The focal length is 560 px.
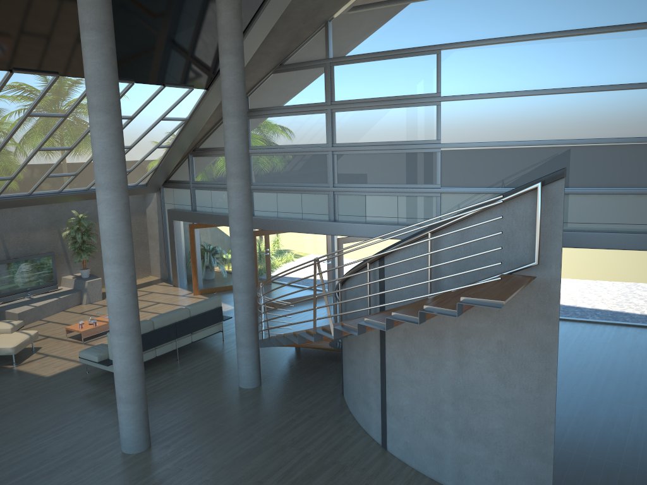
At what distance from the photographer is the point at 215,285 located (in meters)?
15.6

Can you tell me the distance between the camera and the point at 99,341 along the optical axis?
466 inches

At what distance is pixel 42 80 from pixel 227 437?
6.56m

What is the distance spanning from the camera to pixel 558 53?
32.3 ft

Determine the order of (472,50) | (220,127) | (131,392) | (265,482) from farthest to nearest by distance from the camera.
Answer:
(220,127)
(472,50)
(131,392)
(265,482)

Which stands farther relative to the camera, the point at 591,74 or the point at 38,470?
the point at 591,74

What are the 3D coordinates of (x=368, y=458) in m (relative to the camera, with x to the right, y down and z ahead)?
(0.56, 2.73, 7.09)

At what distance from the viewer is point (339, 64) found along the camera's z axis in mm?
11861

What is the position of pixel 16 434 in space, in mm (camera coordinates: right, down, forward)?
(-4384, 2735, 7991)

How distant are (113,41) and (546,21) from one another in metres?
7.35

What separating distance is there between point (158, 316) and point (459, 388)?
622cm

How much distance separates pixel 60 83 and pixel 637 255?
1795 cm

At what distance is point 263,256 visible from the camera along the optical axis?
13.7m

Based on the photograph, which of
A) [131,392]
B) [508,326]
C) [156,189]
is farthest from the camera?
[156,189]

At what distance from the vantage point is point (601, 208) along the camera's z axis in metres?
9.99

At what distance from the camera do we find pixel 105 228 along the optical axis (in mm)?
6878

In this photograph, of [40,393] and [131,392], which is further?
[40,393]

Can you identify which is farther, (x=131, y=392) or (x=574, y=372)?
(x=574, y=372)

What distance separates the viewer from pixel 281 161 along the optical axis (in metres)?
13.2

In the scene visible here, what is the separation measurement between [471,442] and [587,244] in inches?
210

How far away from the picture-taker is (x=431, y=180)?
1125cm

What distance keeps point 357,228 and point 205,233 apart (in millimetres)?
5154

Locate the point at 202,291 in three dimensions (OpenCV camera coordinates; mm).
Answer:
(-3337, 1350, 15453)
